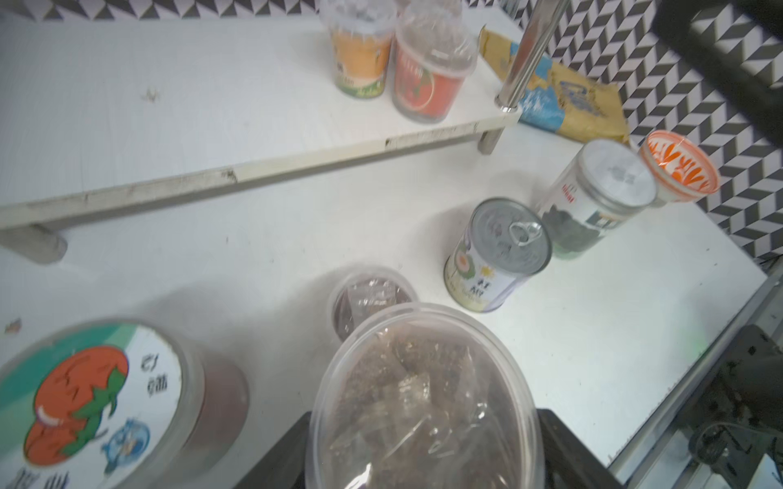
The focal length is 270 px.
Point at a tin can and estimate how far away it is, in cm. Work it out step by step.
Location: (501, 253)
Opposite edges: (448, 290), (536, 215)
Size in pixels = sqrt((536 - 448)^2 + (290 - 215)^2) = 116 px
Real size: about 10.4 cm
Depth = focal length * real size / size in pixels = 270 * 10.4 / 116 = 24.2 cm
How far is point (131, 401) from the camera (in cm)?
13.3
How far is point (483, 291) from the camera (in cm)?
24.1
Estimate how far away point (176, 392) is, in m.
0.138
